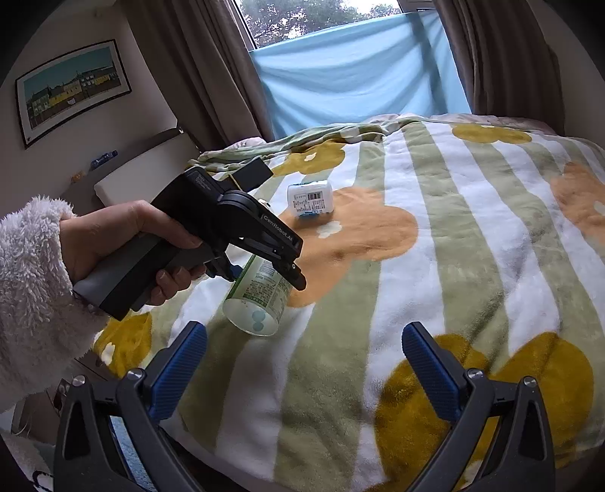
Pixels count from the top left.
### Find the depth of the white labelled cup at column 310, row 199.
39.6 centimetres

### For this image, determine the depth of the striped flower-print blanket at column 435, row 246.
25.7 centimetres

### What's the distance from my viewpoint to pixel column 170, row 360?
7.9 centimetres

### How far is pixel column 314, row 218 from the white labelled cup at column 310, row 199?
4.0 centimetres

